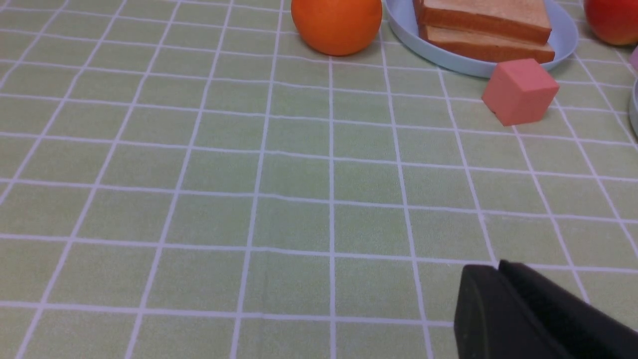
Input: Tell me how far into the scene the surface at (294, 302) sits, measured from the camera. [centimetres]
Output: Approx. 22.9 cm.
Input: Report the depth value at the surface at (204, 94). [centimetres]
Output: Approx. 33.6 cm.
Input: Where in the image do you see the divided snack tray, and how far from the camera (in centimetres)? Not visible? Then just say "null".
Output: null
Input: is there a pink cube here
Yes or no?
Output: Yes.
